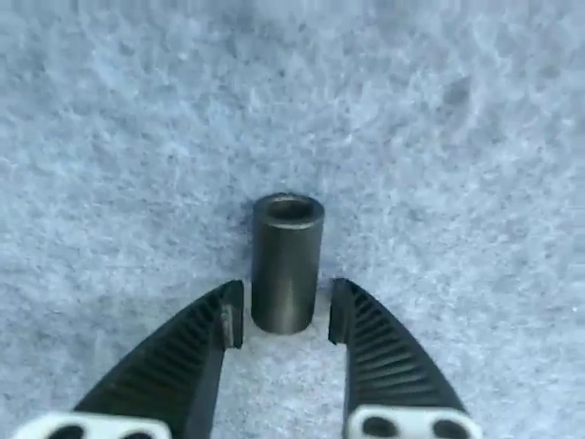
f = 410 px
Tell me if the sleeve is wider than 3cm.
no

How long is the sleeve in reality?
3.9cm

